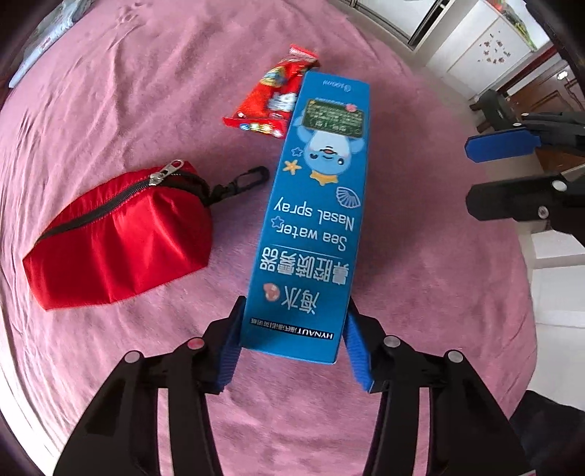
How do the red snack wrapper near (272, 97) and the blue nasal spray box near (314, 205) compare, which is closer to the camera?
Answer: The blue nasal spray box
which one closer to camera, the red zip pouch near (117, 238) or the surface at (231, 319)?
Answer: The surface at (231, 319)
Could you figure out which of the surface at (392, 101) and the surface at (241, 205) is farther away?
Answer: The surface at (392, 101)
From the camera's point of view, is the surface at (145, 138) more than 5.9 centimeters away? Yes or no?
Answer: Yes
